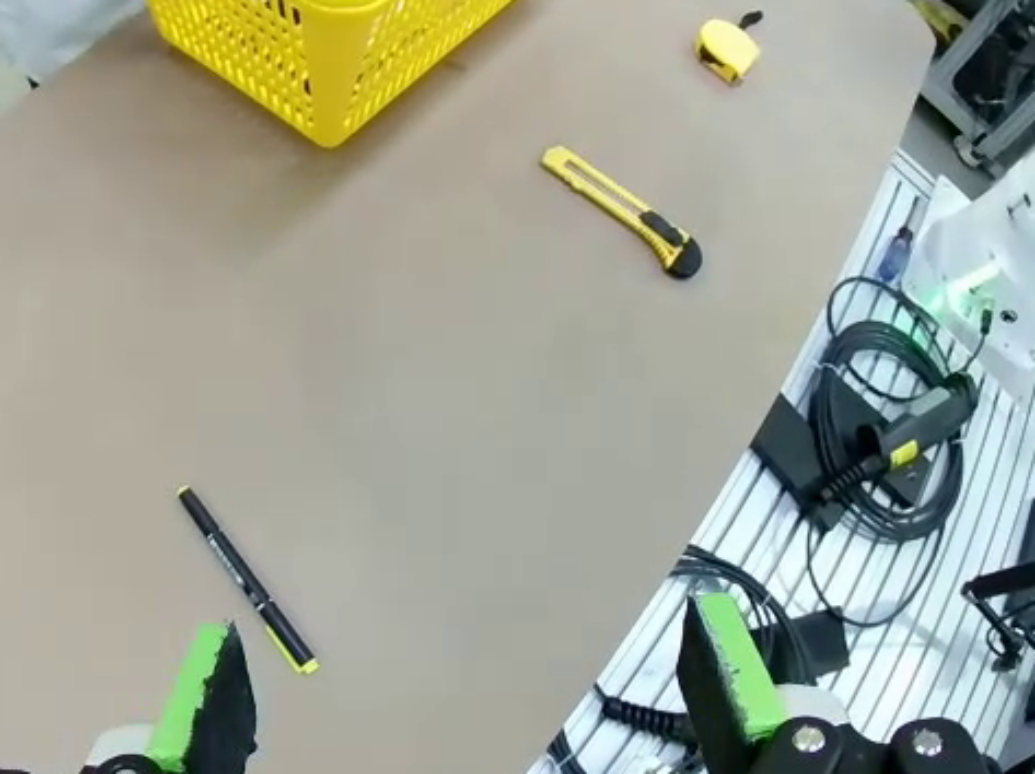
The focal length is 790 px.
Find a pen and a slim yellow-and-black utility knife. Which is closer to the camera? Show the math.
Pen: pixel (292, 646), depth ~ 44.1 cm
Slim yellow-and-black utility knife: pixel (677, 248), depth ~ 56.5 cm
Depths: 44.1 < 56.5
Answer: pen
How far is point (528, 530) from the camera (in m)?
0.489
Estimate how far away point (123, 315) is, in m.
0.505
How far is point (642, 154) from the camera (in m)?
0.605
